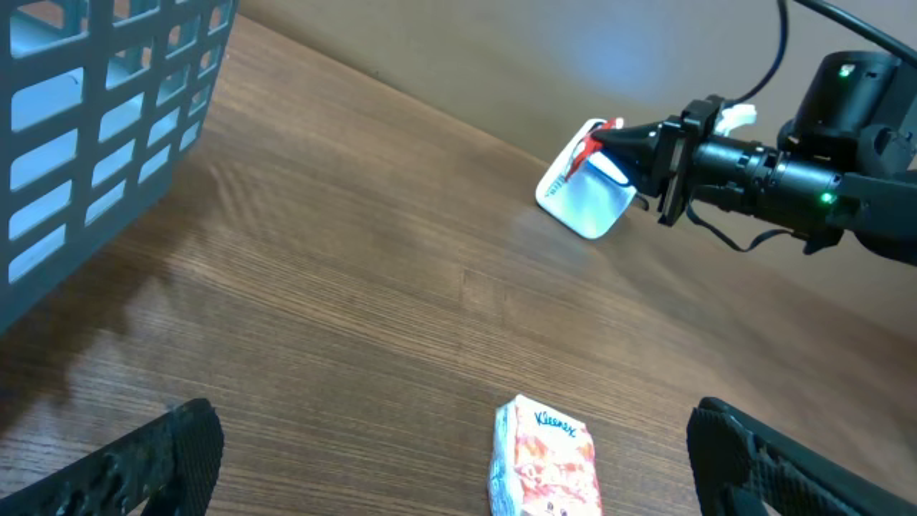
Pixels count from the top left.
Needed: the hand-frame displacement taking the fingertips to the grey-blue plastic basket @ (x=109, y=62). In cm, please. No need to be exact. Use a full sentence. Answer: Relative to the jaws and in their own frame, the grey-blue plastic basket is 11 cm left, 6 cm up and 9 cm forward.
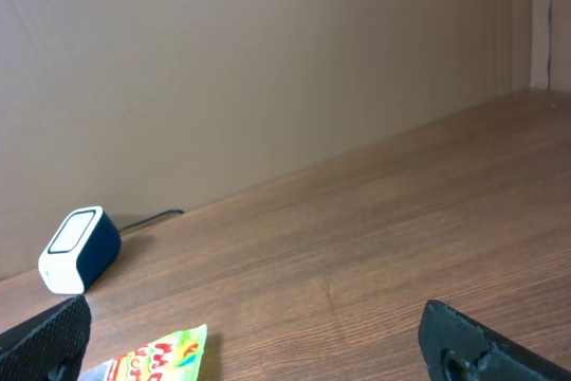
Needed: the hand-frame displacement taking the fingertips to the candy bag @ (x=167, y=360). In cm, please. No need to be exact. Use a full sentence. Answer: Relative to the jaws and in their own frame, the candy bag is 8 cm left, 19 cm down and 14 cm forward.
